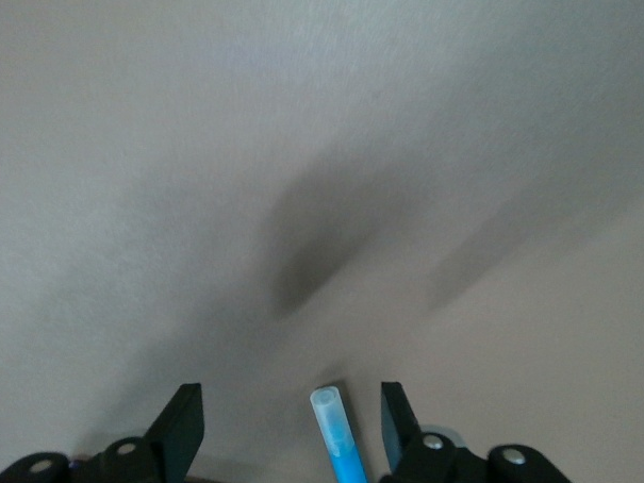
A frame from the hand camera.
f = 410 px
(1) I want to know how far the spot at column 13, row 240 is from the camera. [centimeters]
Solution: 18.7 centimeters
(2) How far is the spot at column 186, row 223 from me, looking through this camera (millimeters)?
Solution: 187 millimeters
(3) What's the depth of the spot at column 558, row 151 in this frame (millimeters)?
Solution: 181 millimeters
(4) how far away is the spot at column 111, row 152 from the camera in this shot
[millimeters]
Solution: 176 millimeters
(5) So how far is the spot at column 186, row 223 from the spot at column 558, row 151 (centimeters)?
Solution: 16.8 centimeters
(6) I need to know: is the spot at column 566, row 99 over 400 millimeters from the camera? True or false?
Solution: false
